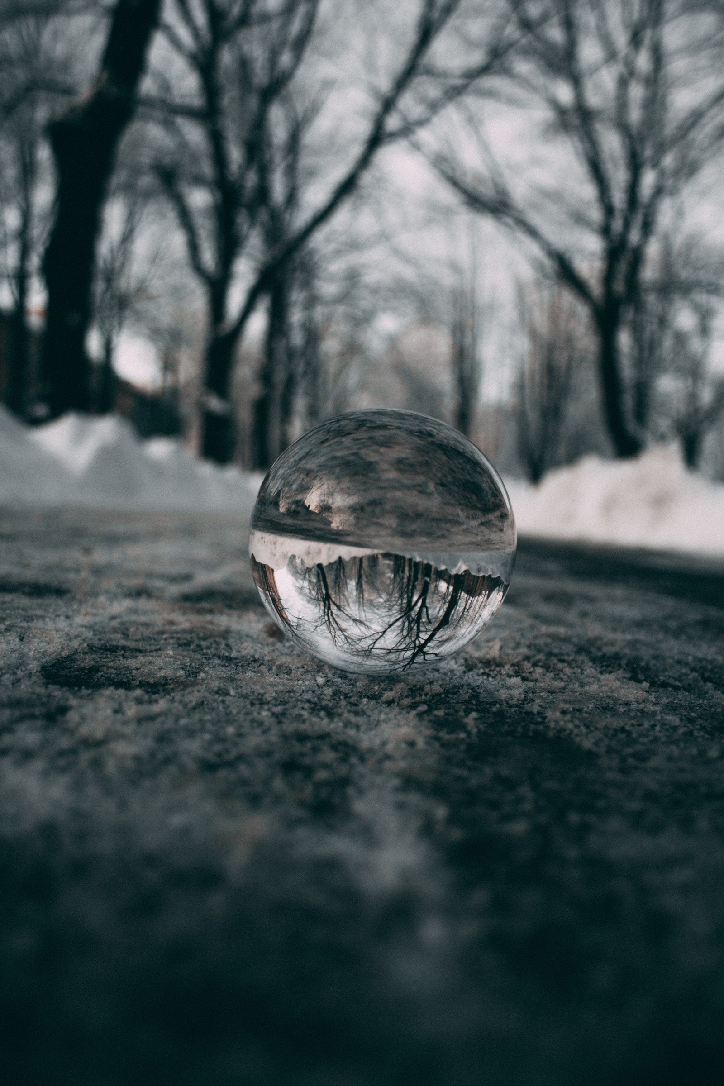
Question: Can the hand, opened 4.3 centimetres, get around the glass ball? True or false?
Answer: false

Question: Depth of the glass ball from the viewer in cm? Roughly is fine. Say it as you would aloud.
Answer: twenty-two centimetres

